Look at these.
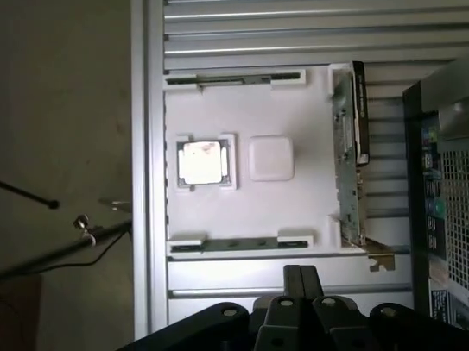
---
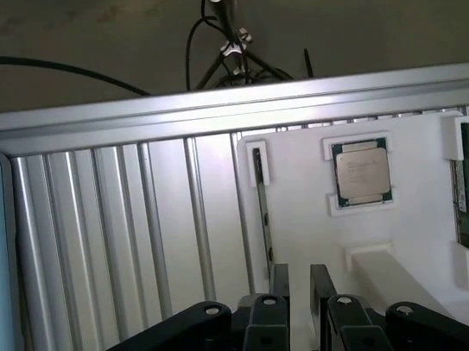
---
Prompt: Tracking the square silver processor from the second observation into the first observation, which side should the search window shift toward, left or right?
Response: Left.

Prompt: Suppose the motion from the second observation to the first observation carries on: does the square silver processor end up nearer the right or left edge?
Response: Left.

